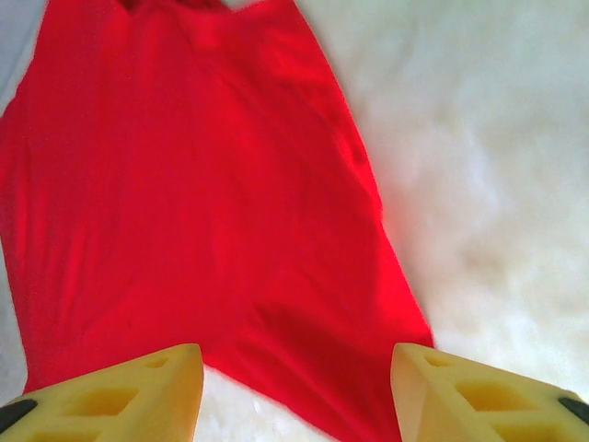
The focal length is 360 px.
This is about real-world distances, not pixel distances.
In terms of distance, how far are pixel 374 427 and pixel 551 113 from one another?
7.78 inches

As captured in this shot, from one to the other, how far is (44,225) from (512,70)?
0.539m

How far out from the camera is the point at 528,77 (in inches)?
6.94

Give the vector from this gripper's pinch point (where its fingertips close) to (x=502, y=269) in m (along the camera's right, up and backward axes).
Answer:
(0.106, 0.013, -0.091)

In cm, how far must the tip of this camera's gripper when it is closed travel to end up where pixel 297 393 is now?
17.5

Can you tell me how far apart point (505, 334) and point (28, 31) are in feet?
2.192

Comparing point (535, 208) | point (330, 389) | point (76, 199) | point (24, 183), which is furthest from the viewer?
point (24, 183)

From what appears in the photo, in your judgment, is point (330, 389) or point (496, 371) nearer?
point (496, 371)

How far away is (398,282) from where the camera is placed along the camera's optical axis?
0.212 metres

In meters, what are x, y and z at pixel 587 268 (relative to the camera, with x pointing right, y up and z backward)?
(0.135, -0.020, -0.165)

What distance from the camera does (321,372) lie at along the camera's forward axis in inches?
9.44

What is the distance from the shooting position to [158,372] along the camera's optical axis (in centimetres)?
7.4

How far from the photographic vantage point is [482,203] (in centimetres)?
18.9

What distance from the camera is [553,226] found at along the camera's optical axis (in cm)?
17.2

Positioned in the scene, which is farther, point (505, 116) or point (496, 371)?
point (505, 116)

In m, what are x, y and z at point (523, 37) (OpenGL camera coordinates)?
(0.113, 0.093, -0.177)

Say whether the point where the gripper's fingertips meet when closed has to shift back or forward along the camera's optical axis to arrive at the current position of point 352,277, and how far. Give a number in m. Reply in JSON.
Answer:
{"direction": "forward", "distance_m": 0.130}

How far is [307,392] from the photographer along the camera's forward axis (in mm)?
245

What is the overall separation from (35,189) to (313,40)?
0.452m

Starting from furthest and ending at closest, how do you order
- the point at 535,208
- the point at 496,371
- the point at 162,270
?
the point at 162,270
the point at 535,208
the point at 496,371

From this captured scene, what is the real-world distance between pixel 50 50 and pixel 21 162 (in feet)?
0.551

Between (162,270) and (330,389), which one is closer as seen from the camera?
(330,389)

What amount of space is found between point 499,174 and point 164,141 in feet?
0.889

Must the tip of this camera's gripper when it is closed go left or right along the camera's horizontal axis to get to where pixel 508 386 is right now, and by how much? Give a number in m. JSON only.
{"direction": "right", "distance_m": 0.040}

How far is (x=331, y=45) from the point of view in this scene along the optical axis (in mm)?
236

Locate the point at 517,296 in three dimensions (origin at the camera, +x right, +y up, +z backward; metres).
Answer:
(0.112, -0.036, -0.181)

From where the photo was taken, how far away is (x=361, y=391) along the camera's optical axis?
0.226m
